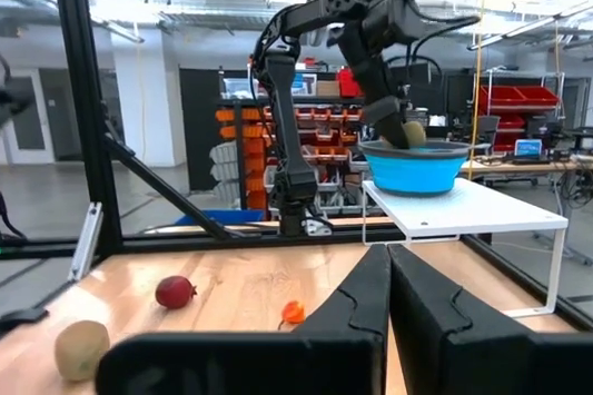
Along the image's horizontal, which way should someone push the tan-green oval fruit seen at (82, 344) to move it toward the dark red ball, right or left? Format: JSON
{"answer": "right"}

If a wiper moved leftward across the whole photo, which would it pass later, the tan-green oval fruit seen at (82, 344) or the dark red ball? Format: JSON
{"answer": "the tan-green oval fruit"}

